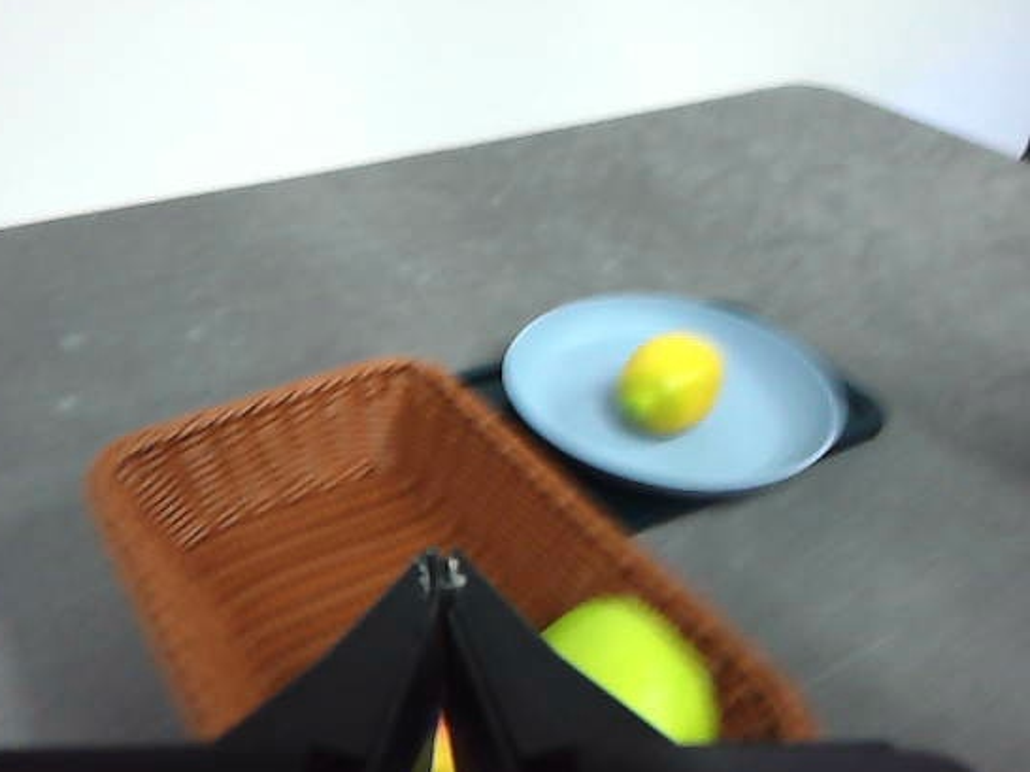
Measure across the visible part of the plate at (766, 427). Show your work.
Real size ~ 20.2 cm
Edge pixels: (513, 339), (833, 446)
Size in the image = sqrt((833 - 513)**2 + (446 - 339)**2) = 337 px
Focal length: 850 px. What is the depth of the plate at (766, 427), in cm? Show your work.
Distance from the camera = focal length * real size / size in the image = 850 * 20.2 / 337 = 50.9 cm
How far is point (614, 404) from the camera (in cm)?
55.1
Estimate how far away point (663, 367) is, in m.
0.499
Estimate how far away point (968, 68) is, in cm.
122.8
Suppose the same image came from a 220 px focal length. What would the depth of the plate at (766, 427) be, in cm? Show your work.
Distance from the camera = focal length * real size / size in the image = 220 * 20.2 / 337 = 13.2 cm
